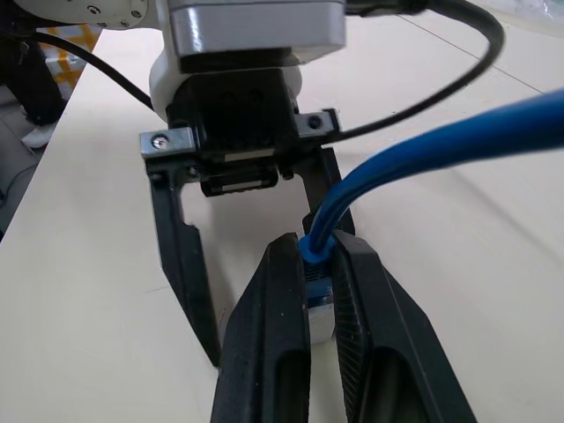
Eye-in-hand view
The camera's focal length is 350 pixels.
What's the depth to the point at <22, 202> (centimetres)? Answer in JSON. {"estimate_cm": 20.8}
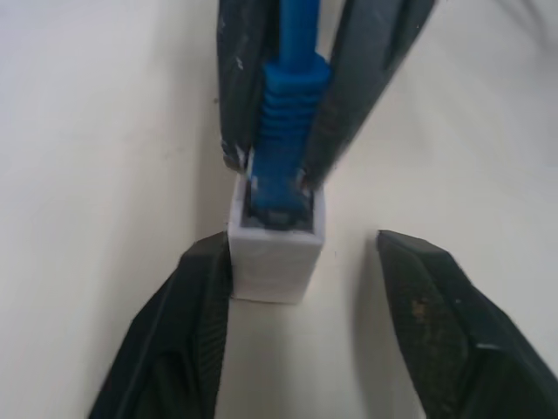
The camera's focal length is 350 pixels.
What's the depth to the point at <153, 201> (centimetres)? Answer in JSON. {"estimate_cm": 10.6}
